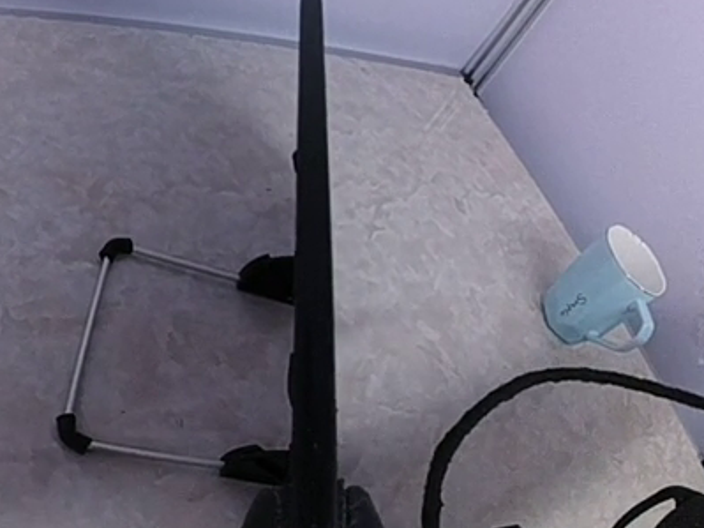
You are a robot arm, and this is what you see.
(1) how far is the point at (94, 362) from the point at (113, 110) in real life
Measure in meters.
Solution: About 0.235 m.
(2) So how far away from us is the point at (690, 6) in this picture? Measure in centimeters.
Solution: About 66.3 cm.
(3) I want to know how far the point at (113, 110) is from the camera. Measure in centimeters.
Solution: About 48.9 cm.
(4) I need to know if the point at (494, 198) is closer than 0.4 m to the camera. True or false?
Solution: False.
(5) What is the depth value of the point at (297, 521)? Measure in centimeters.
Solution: About 7.5 cm.
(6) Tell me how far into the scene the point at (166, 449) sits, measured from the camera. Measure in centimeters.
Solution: About 35.3 cm.
